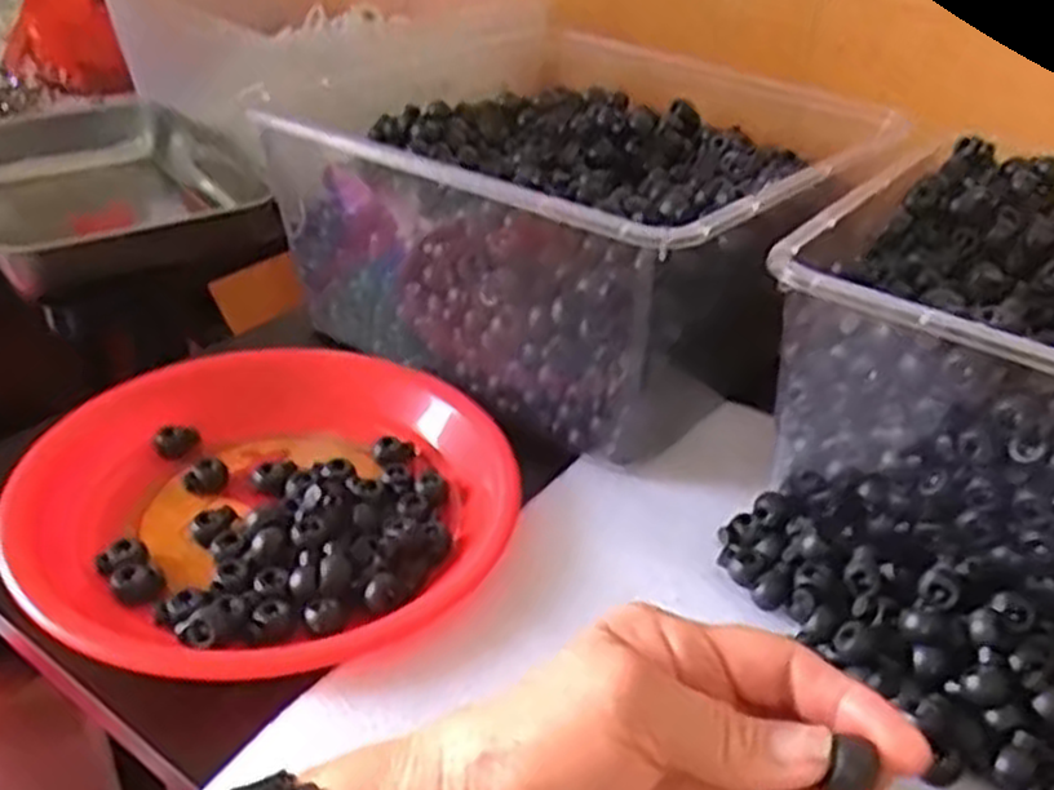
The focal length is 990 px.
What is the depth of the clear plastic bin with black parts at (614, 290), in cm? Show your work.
Edge pixels: (249, 115), (907, 136)
Actual size ≈ 39.6 cm
Size in pixels = √((907 - 249)² + (136 - 115)²) = 658 px
Depth = focal length · actual size / size in pixels = 990 · 39.6 / 658 = 59.6 cm
